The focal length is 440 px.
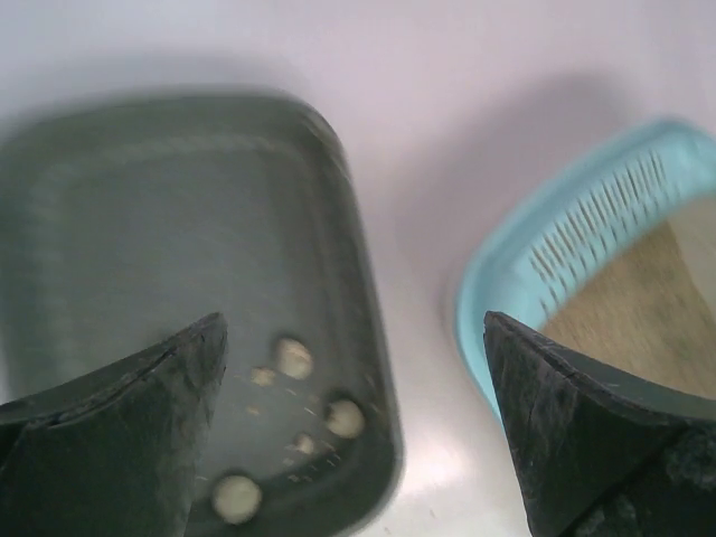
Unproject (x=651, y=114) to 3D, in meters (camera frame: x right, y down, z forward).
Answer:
(0.341, -0.182, 0.506)

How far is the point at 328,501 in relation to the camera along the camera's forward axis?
37.6 centimetres

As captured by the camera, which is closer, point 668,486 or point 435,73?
point 668,486

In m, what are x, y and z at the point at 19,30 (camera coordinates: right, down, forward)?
(-0.273, -0.190, 0.345)

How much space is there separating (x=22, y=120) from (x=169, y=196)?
4.86 inches

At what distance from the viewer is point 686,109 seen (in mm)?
520

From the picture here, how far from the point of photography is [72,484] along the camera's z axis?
0.231 feet

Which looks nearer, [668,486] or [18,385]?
[668,486]

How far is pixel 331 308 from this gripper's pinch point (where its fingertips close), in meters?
0.251

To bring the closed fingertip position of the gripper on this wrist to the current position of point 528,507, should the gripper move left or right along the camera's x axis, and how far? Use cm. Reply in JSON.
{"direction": "right", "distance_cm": 4.6}

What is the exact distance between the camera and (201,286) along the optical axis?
370 mm

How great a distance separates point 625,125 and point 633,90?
0.149ft

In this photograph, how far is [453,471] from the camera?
16.69 inches

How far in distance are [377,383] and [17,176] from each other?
1.064 ft

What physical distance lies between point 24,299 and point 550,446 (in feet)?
1.177

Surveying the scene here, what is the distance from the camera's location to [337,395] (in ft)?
1.300

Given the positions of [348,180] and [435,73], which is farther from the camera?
[435,73]

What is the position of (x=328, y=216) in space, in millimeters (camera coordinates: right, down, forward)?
(-30, -48, 400)

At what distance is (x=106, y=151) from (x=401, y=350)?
303 millimetres

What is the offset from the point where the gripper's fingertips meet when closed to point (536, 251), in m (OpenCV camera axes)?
(0.139, -0.033, 0.190)

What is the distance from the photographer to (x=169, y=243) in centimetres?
36.5

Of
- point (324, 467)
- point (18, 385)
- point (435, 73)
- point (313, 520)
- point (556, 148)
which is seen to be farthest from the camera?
point (556, 148)

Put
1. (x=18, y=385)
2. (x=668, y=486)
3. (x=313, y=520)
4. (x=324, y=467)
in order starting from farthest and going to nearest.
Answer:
(x=324, y=467), (x=313, y=520), (x=18, y=385), (x=668, y=486)

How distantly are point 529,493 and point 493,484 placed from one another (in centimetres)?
37.0

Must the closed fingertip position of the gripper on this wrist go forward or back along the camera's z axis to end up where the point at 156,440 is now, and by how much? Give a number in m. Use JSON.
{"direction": "back", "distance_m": 0.051}

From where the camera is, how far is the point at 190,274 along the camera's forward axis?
368mm

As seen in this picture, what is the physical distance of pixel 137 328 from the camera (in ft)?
1.166
